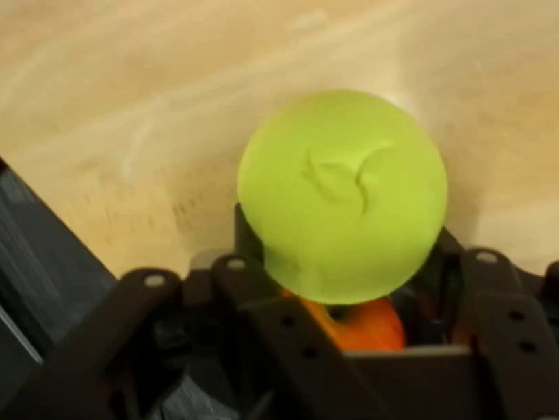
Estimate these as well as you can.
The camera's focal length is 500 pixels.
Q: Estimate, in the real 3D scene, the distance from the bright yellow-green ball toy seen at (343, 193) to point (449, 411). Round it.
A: About 0.07 metres.
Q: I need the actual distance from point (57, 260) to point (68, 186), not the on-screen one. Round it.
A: About 1.61 metres.
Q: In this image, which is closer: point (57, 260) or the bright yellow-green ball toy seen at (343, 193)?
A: The bright yellow-green ball toy seen at (343, 193).
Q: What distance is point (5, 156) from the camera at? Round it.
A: About 0.29 metres.
